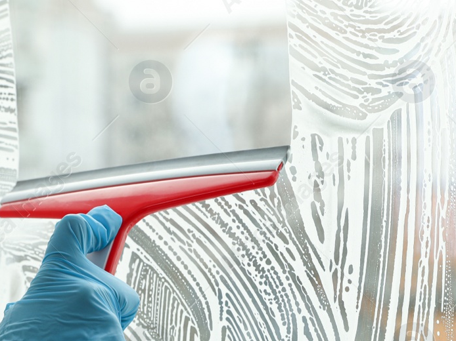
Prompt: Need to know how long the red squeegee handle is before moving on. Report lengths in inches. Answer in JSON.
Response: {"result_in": 8.7}

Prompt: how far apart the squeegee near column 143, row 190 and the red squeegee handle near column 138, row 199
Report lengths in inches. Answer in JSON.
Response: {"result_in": 0.3}

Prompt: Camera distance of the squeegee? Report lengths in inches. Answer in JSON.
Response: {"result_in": 22.6}

